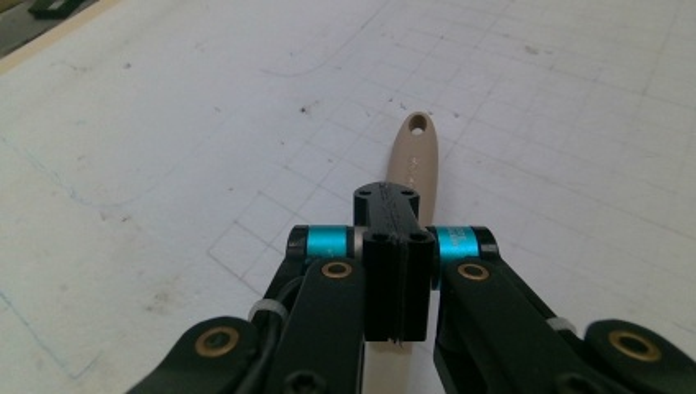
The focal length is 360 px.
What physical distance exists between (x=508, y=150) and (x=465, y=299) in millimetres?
141

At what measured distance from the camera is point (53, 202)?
20.1cm

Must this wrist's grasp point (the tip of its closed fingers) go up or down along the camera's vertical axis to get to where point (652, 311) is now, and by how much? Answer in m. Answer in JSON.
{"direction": "down", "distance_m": 0.036}

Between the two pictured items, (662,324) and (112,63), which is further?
(112,63)

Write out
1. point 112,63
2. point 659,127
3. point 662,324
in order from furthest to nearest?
point 112,63
point 659,127
point 662,324

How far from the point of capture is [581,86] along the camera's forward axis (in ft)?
0.656

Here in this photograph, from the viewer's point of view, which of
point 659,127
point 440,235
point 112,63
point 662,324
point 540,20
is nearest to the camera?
point 440,235

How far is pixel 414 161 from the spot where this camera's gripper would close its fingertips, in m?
0.063

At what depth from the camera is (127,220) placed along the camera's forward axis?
187 millimetres

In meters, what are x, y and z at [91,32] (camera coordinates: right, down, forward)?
(-0.218, -0.140, 0.300)

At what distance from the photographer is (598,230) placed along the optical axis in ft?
0.504

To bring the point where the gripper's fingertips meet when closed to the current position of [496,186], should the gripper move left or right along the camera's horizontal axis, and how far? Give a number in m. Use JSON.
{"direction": "right", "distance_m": 0.062}

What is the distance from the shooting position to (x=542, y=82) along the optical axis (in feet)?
0.671

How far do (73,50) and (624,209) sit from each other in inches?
15.41

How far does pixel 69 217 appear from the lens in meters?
0.193

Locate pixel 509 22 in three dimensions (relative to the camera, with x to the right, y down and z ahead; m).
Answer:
(0.109, -0.118, 0.239)

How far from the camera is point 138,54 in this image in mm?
272

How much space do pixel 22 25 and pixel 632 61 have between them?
2.274 m

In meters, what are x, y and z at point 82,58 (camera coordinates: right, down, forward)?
(-0.210, -0.110, 0.280)

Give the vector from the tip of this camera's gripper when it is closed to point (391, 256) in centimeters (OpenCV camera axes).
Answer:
(0.0, 0.6, -3.5)

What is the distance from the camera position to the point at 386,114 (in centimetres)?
20.6

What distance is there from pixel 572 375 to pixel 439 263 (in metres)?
0.036

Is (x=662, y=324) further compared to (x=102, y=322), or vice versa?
(x=102, y=322)

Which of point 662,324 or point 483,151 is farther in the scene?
point 483,151

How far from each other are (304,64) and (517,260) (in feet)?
0.585

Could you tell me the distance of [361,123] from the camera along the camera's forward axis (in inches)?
8.04

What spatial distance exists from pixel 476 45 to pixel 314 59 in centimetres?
10.7
